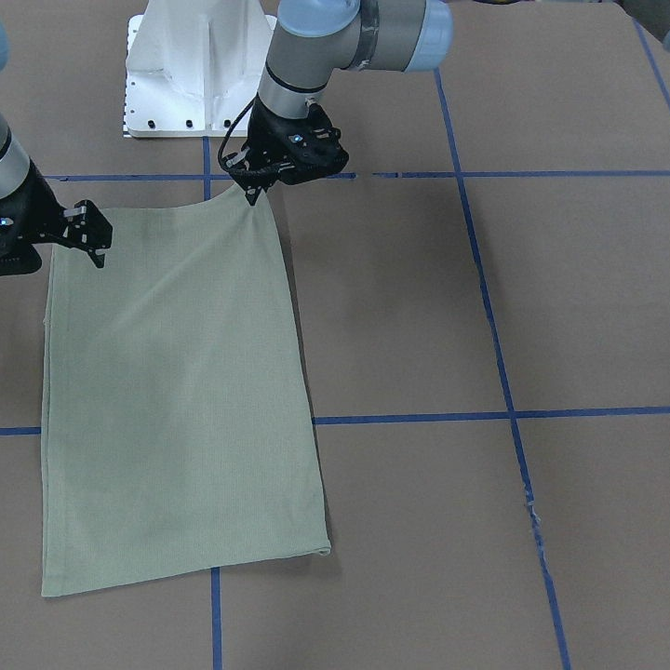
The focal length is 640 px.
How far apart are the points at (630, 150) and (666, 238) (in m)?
0.176
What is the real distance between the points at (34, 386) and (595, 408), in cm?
75.0
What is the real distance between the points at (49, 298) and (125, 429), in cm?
22.2
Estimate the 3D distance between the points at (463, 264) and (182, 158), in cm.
46.2
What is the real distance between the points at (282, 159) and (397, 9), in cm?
22.6
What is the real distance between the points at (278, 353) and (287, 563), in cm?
26.4
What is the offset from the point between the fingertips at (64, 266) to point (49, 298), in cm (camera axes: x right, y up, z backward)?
-5.4, -3.1, -11.3
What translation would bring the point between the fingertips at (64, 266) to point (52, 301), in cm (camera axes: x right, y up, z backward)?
-5.2, -3.6, -11.7
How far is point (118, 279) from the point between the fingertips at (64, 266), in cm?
14.1
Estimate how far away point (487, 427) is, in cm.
85.0
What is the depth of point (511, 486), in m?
0.815
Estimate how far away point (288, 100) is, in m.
0.726
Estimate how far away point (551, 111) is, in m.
1.090
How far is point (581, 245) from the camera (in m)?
0.973
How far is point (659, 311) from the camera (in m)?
0.933
